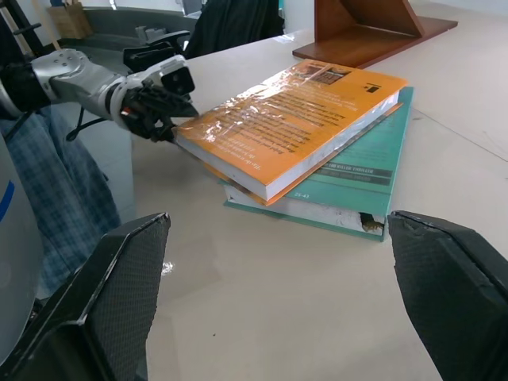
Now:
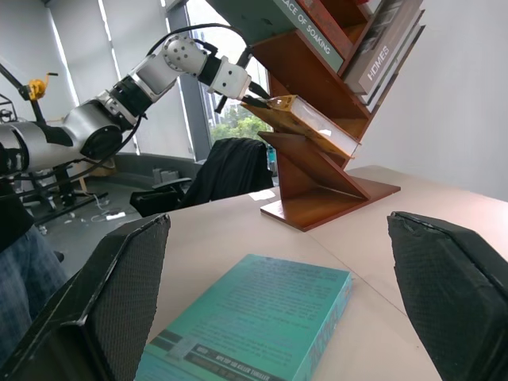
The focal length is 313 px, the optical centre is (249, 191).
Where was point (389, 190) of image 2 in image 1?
[444, 25]
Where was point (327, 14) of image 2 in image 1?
out of view
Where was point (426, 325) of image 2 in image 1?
on the gripper
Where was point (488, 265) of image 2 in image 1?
on the gripper
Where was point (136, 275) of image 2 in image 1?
on the gripper
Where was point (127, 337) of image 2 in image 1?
on the gripper
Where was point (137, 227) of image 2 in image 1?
on the gripper
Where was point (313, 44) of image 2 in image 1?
out of view
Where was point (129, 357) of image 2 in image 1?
on the gripper
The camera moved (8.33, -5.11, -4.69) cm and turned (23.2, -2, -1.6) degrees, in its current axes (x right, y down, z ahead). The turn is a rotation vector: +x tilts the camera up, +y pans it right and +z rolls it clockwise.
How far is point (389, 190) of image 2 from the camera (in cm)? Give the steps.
Match in image 1: (444, 25)
Lens distortion: small
Without the rotation = (444, 25) rotated by (-23.2, 2, 1.6) degrees = (439, 168)
Parallax in x = 439 - 389 = 50 px
Pixels from centre = 439 - 249 = 190 px
Depth = (focal length * move right - pixels from centre * move ahead) / parallax = (313 * 8.33 - 190 * (-4.69)) / 50 = (2607.29 - (-891.1)) / 50 = 3498.39 / 50 = 70.0 cm
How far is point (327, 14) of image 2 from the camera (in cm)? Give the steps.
Match in image 1: out of view, so can't triangulate
Depth by eye ≈ 48.0 cm
